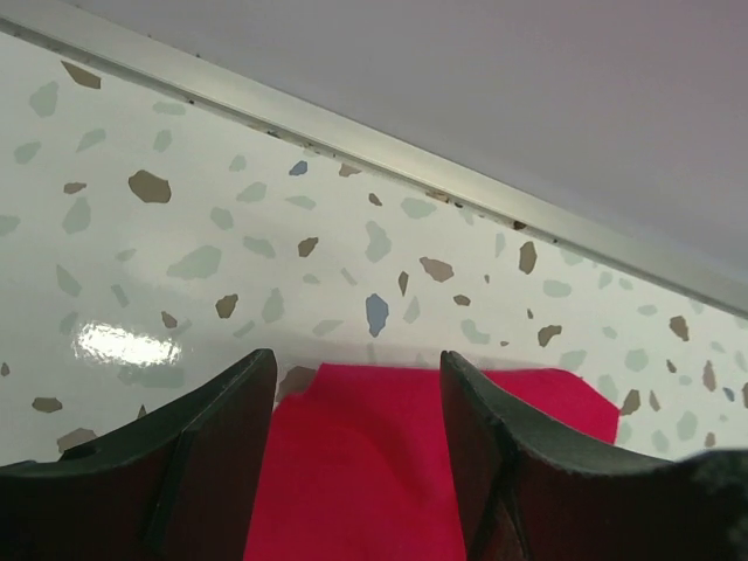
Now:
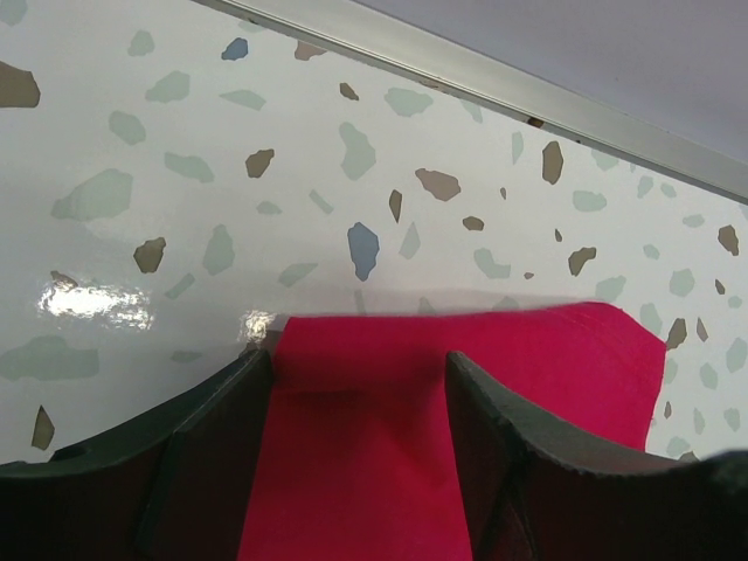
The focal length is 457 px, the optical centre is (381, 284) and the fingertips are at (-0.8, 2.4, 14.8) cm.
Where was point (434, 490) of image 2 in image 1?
[419, 506]
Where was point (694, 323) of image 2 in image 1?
[647, 394]
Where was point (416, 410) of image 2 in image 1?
[407, 437]
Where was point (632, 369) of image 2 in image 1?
[589, 428]
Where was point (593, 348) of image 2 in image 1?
[555, 407]
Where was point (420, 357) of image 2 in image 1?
[413, 396]
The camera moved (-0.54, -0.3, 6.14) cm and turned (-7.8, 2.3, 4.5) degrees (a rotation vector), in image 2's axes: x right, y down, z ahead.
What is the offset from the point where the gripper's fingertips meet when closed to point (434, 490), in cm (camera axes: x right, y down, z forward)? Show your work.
Same point in image 1: (419, 506)
Lens distortion: small
Corrected for the turn = (419, 506) rotated by (7.8, -2.3, -4.5) degrees = (413, 430)
Parallax in y = 430 - 490 = -60 px
Pixels from centre = 430 - 284 = 146 px
Depth = (focal length * move down - pixels from centre * move ahead) / parallax = (457 * (-0.3) - 146 * 6.14) / (-60) = (-137.1 - 896.44) / (-60) = -1033.54 / (-60) = 17.2 cm
Right of the camera = (x - centre x) * depth / focal length = (434 - 381) * 17.2 / 457 = 2.0 cm
Down from the camera = (y - centre y) * depth / focal length = (490 - 284) * 17.2 / 457 = 7.8 cm
From the fingertips = (right, down, depth) - fingertips = (2.0, 7.8, 17.2) - (-0.8, 2.4, 14.8) = (2.8, 5.4, 2.4) cm
Between the fingers? no
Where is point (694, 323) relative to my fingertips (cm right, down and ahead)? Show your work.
Same point in image 1: (647, 394)
Lens distortion: small
Corrected for the turn = (647, 394) rotated by (7.8, -2.3, -4.5) degrees = (623, 309)
Parallax in x = 623 - 694 = -71 px
Pixels from centre = 623 - 381 = 242 px
Depth = (focal length * move right - pixels from centre * move ahead) / parallax = (457 * (-0.54) - 242 * 6.14) / (-71) = (-246.78 - 1485.88) / (-71) = -1732.66 / (-71) = 24.4 cm
Right of the camera ~ 16.9 cm
Down from the camera ~ 2.1 cm
From the fingertips = (right, down, depth) - fingertips = (16.9, 2.1, 24.4) - (-0.8, 2.4, 14.8) = (17.7, -0.3, 9.6) cm
Between the fingers? no
